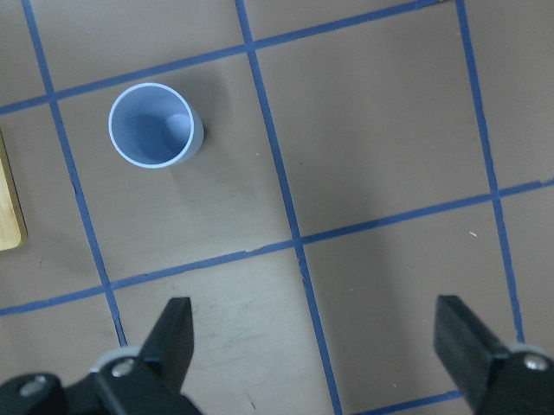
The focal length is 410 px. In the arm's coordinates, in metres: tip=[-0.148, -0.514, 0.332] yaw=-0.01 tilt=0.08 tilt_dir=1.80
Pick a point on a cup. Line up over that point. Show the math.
Cup: pixel (157, 130)
Where the gripper would land: (305, 202)
Offset right in the image ≈ -0.173 m
Offset up in the image ≈ 0.087 m
Image right, in the arm's axes = (cos(yaw), sin(yaw)) = (cos(-0.01), sin(-0.01)) = (1.000, -0.010)
Image up, in the arm's axes = (-sin(yaw), cos(yaw)) = (0.010, 1.000)
Move = offset right · image right + offset up · image up = -0.173 · (1.000, -0.010) + 0.087 · (0.010, 1.000) = (-0.172, 0.089) m
Target = tip + move = (-0.148, -0.514) + (-0.172, 0.089) = (-0.320, -0.425) m
Length of the move = √((-0.172)² + 0.089²) = 0.194 m
Lined up to begin with (within 0.02 m)? 0.194 ≥ 0.02, so no
